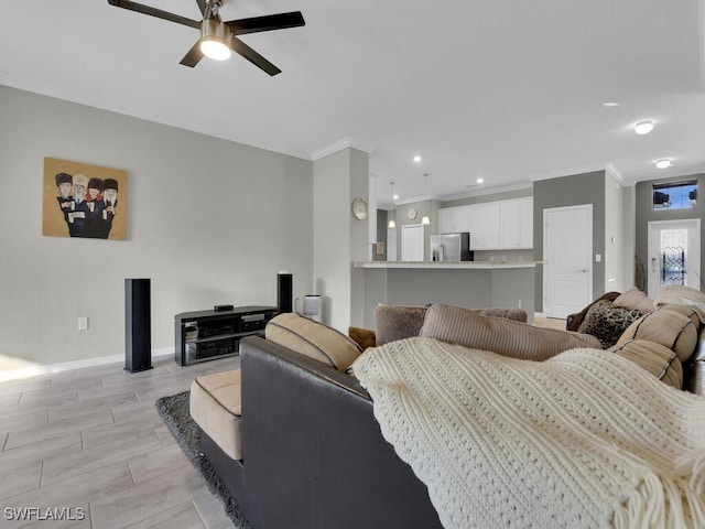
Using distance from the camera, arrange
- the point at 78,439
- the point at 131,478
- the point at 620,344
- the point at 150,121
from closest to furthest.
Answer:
the point at 620,344 → the point at 131,478 → the point at 78,439 → the point at 150,121

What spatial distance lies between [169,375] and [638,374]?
11.2 ft

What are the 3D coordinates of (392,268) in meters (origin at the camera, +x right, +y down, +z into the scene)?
(0.51, 0.05, 4.32)

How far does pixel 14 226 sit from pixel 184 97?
6.17 ft

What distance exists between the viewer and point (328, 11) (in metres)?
2.19

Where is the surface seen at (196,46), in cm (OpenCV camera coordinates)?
(-98, -136, 212)

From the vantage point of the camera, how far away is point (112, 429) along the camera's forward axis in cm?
209

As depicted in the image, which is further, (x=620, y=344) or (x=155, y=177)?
(x=155, y=177)

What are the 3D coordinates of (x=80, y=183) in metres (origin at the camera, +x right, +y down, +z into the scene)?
(-2.62, -0.78, 3.26)

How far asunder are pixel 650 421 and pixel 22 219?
14.0 ft

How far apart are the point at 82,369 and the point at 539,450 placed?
3991 mm

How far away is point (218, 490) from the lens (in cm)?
150

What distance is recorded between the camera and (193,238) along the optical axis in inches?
155

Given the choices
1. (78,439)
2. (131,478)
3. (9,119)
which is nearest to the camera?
(131,478)

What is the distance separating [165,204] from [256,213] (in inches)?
42.2

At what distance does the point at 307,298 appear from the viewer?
15.2ft

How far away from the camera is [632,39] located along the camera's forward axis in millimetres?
2430

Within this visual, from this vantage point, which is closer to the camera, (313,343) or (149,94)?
(313,343)

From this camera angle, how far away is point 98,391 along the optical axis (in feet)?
8.82

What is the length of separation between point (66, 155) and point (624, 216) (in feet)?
28.6

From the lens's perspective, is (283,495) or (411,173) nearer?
(283,495)

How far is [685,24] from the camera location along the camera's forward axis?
229 centimetres

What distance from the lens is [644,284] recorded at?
6.64 metres
